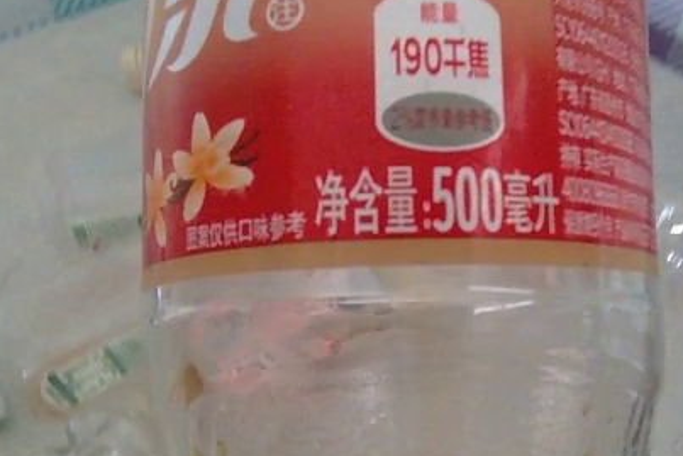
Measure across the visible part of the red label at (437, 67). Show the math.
True size: about 5.5 cm
Endpoints: (146, 76), (646, 62)
Size in the image = sqrt((646 - 146)^2 + (76 - 62)^2) = 500 px
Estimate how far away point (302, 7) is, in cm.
6.0
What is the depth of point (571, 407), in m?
0.064
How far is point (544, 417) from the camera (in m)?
0.062
